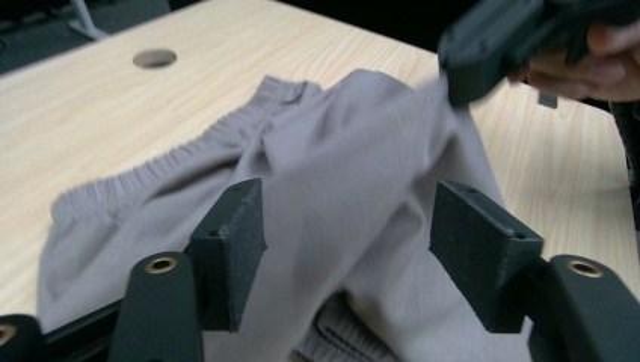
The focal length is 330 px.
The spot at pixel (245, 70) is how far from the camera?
0.392 meters

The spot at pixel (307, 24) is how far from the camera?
0.489 meters

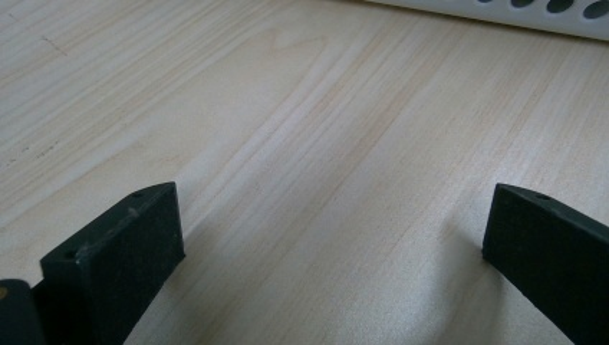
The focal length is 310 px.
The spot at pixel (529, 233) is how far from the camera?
0.072 meters

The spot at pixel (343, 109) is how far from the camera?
0.122 meters

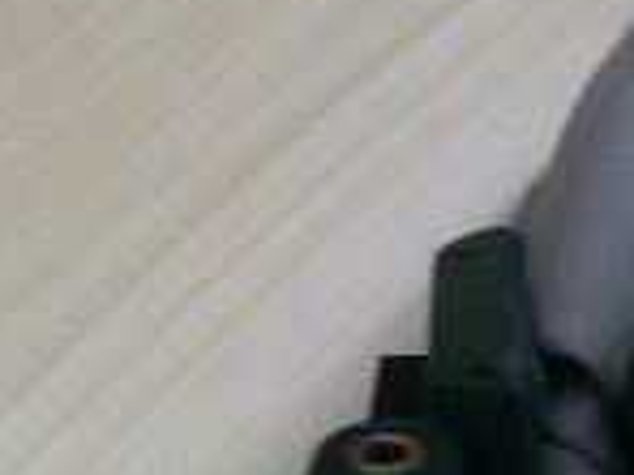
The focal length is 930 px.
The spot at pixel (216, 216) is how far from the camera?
0.202 meters

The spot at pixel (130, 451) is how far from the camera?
0.181 meters

